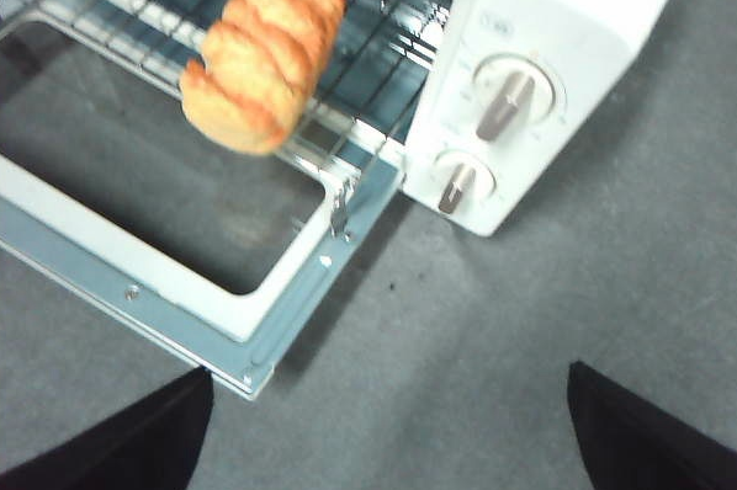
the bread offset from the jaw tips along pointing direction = 18.3 cm.
